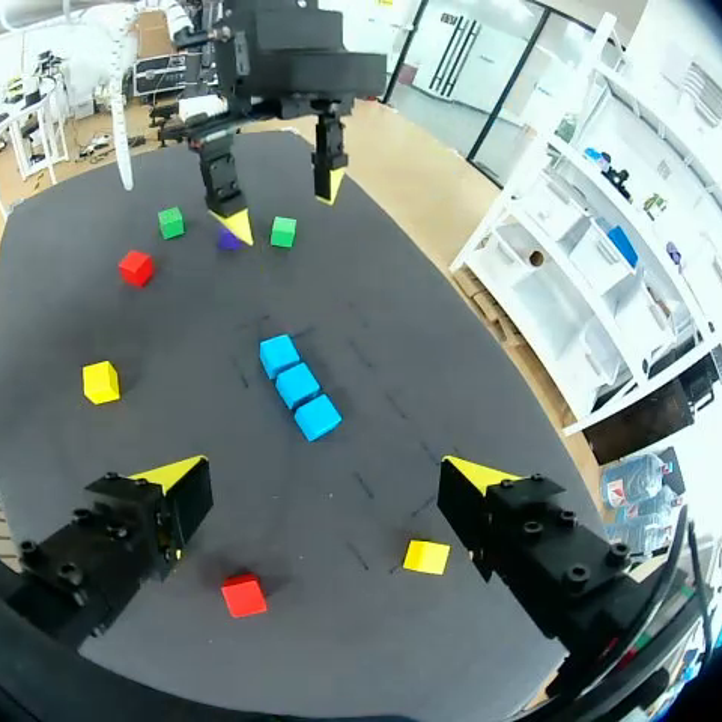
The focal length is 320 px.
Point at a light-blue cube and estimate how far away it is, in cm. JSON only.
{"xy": [318, 417], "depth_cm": 28.7}
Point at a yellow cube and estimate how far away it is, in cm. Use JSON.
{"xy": [101, 379], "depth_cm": 24.3}
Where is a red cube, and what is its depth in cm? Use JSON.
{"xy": [244, 597], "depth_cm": 18.9}
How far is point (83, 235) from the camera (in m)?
0.347
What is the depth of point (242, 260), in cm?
39.4
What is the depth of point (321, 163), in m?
0.247
